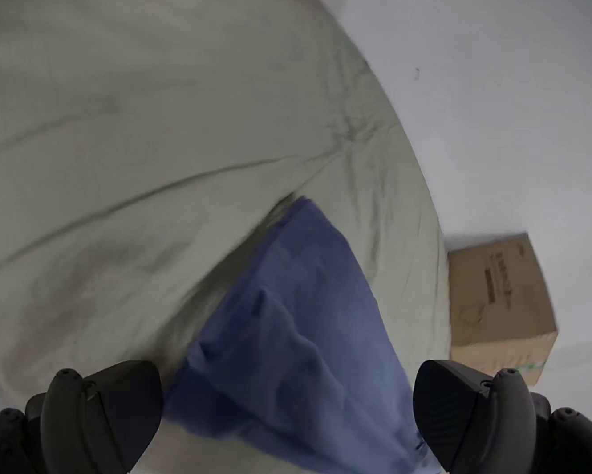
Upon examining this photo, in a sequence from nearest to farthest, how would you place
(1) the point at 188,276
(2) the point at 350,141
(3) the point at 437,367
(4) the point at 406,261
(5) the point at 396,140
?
1. (3) the point at 437,367
2. (1) the point at 188,276
3. (2) the point at 350,141
4. (4) the point at 406,261
5. (5) the point at 396,140

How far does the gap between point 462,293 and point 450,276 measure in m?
0.14

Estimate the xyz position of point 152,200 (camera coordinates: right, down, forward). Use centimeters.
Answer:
(-7.2, -1.9, 11.3)

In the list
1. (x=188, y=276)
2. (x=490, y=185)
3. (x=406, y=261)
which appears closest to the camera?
(x=188, y=276)

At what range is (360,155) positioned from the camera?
37.6 centimetres

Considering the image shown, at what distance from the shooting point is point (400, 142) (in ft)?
2.48

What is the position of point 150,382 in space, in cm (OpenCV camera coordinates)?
(-5.2, 5.2, 7.1)

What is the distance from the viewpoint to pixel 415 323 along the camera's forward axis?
435mm

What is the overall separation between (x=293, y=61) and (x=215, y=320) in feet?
1.10

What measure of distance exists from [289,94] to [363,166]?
0.17 metres

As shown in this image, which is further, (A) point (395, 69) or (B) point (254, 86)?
(A) point (395, 69)

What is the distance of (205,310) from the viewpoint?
0.12 meters

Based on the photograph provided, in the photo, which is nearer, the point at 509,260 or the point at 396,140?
the point at 396,140

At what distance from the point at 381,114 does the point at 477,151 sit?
625 millimetres

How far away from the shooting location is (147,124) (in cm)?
11.9

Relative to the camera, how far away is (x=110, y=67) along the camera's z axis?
10.2 cm

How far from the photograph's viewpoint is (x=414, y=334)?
417 millimetres

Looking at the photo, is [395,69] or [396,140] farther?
[395,69]

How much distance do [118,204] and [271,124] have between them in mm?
155

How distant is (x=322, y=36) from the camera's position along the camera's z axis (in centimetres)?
47.6

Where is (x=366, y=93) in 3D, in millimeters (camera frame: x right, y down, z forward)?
(191, -384, 593)

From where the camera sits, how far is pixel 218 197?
147 mm

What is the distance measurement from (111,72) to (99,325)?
0.460 feet
